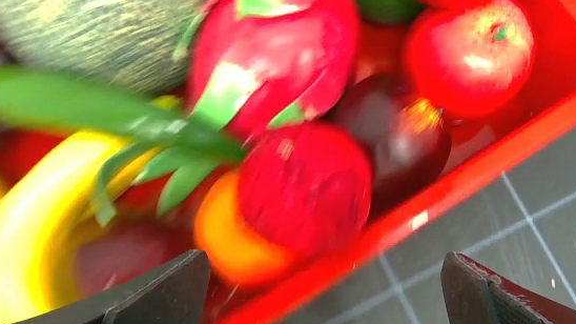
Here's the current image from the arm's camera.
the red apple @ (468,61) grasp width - 7.1 centimeters
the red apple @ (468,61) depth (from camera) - 22.4 centimeters
